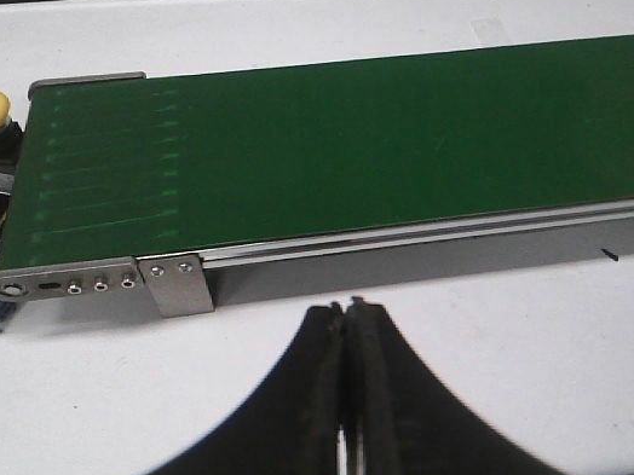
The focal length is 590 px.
**Question:** What's the z-distance of the point at (x=464, y=343) from the camera?
**Answer:** 38.5 centimeters

**Question:** depth of the point at (x=116, y=132)
**Answer:** 39.7 centimeters

**Question:** which is nearer, the point at (x=254, y=65) or the point at (x=357, y=238)
**Answer:** the point at (x=357, y=238)

**Question:** Identify the one closer to the camera: the point at (x=410, y=190) or the point at (x=403, y=57).
**Answer:** the point at (x=410, y=190)

**Question:** Can you tell if the point at (x=238, y=134) is more than 80 centimeters away from the camera? Return a boolean.
**Answer:** false

